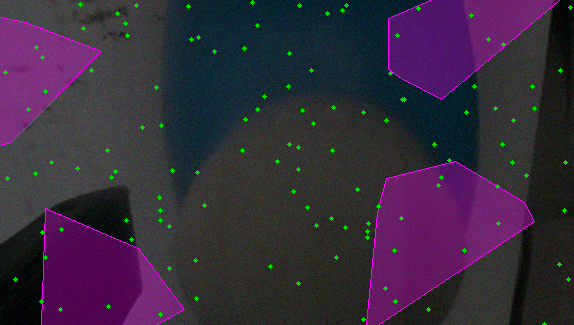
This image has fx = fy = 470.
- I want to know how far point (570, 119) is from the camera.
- Approximately 0.371 m
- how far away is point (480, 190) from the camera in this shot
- Approximately 0.271 m
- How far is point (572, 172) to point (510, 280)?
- Approximately 0.149 m
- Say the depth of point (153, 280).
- Approximately 0.308 m
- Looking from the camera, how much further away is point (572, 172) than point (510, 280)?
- Approximately 0.090 m
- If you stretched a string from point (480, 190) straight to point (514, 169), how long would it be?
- Approximately 0.023 m
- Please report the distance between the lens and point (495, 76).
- Approximately 0.250 m
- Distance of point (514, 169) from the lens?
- Approximately 0.265 m
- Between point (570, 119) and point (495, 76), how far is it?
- Approximately 0.171 m
